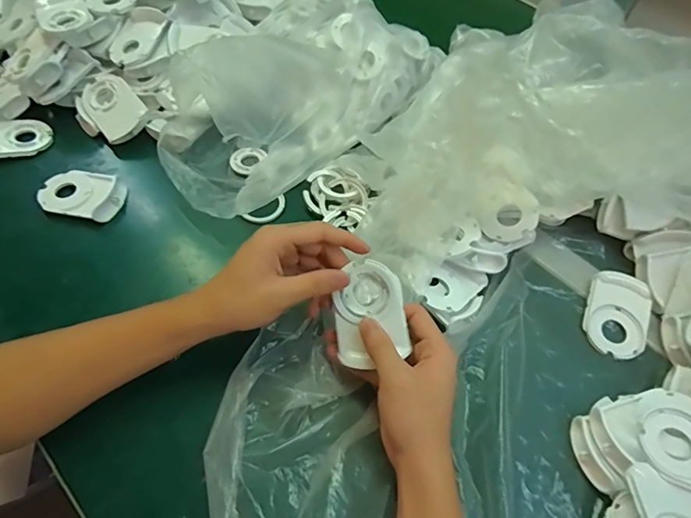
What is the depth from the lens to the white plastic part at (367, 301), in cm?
36.5
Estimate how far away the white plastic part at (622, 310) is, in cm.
43.9
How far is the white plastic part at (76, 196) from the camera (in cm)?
47.8
